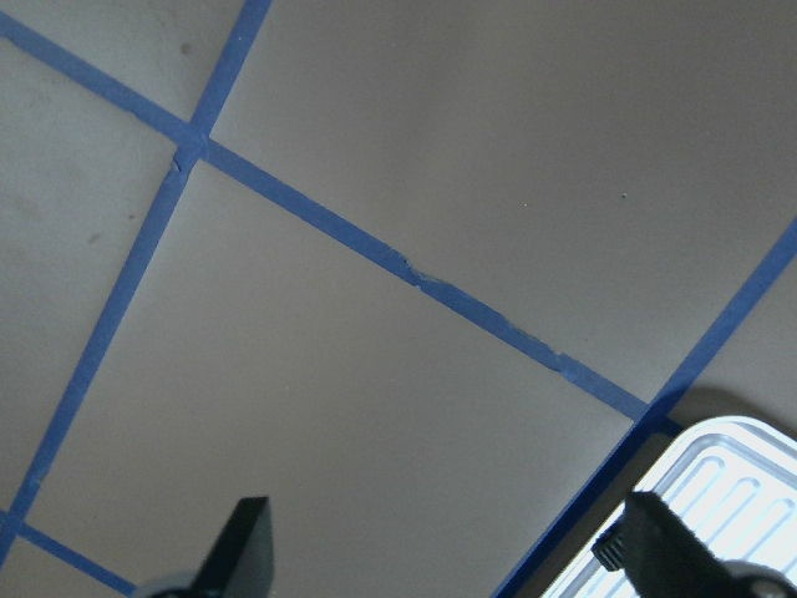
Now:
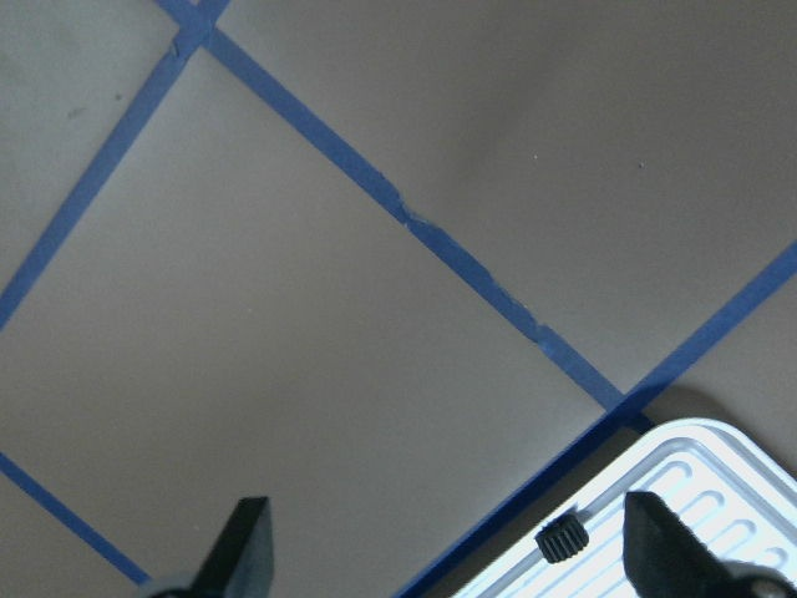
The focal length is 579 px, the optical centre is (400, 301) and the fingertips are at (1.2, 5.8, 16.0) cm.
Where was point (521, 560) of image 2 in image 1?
[581, 571]
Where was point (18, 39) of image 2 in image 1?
[29, 181]
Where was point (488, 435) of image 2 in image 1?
[530, 462]
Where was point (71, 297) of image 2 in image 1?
[120, 404]
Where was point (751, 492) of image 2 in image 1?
[785, 473]
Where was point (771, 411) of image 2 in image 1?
[788, 396]
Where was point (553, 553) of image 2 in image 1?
[610, 561]
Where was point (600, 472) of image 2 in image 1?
[641, 479]
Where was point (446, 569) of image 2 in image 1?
[517, 588]
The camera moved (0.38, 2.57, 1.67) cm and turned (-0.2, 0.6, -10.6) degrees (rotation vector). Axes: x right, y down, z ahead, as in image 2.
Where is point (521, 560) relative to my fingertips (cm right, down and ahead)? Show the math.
Match in image 1: (581, 571)
Lens distortion: small
Without the rotation = (581, 571) rotated by (0.2, -0.6, 10.6) degrees = (522, 596)
Disparity in y = 596 - 560 = 36 px
Pixels from centre = 596 - 301 = 295 px
Depth = (focal length * move down - pixels from centre * move ahead) / disparity = (579 * 2.57 - 295 * 1.67) / 36 = (1488.03 - 492.65) / 36 = 995.38 / 36 = 27.6 cm
Right of the camera = (x - centre x) * depth / focal length = (521 - 400) * 27.6 / 579 = 5.8 cm
Down from the camera = (y - centre y) * depth / focal length = (560 - 301) * 27.6 / 579 = 12.3 cm
From the fingertips = (right, down, depth) - fingertips = (5.8, 12.3, 27.6) - (1.2, 5.8, 16.0) = (4.6, 6.5, 11.6) cm
Would closing now pinch that exact spot? no
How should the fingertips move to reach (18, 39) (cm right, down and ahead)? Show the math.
Match in image 1: (29, 181)
Lens distortion: small
Without the rotation = (29, 181) rotated by (0.2, -0.6, 10.6) degrees = (49, 111)
Disparity in y = 111 - 39 = 72 px
Pixels from centre = 111 - 301 = -190 px
Depth = (focal length * move down - pixels from centre * move ahead) / disparity = (579 * 2.57 - (-190) * 1.67) / 72 = (1488.03 - (-317.3)) / 72 = 1805.33 / 72 = 25.1 cm
Right of the camera ~ -16.7 cm
Down from the camera ~ -11.5 cm
From the fingertips = (right, down, depth) - fingertips = (-16.7, -11.5, 25.1) - (1.2, 5.8, 16.0) = (-17.9, -17.3, 9.1) cm
Would closing now pinch that exact spot? no
